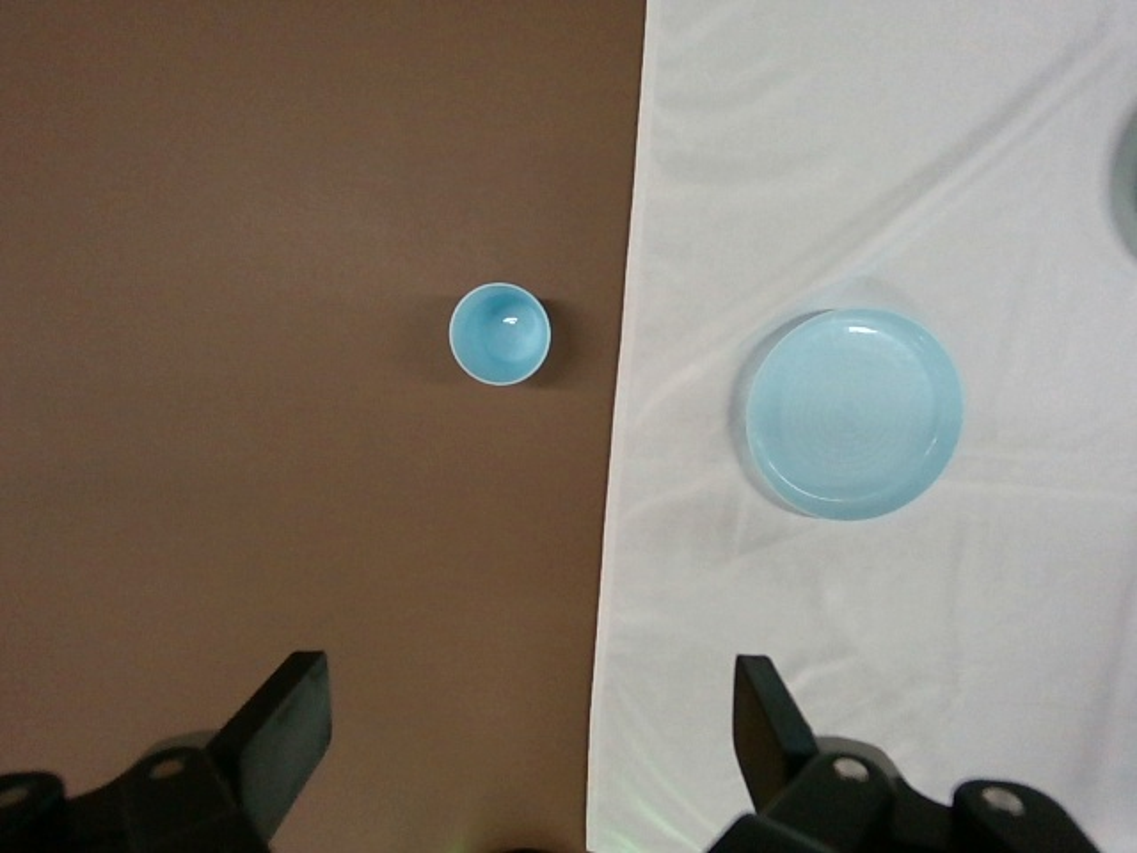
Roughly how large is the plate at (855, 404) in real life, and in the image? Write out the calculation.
Real size: about 18.8 cm
Edge pixels: (745, 414), (962, 414)
Size in the image = 962 - 745 = 217 px
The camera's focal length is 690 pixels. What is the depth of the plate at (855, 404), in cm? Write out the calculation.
Depth = focal length * real size / size in the image = 690 * 18.8 / 217 = 59.8 cm
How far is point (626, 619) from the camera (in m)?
0.638
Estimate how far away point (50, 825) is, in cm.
9.7
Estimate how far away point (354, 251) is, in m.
0.590
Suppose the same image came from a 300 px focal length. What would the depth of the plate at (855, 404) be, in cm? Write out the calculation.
Depth = focal length * real size / size in the image = 300 * 18.8 / 217 = 26.0 cm
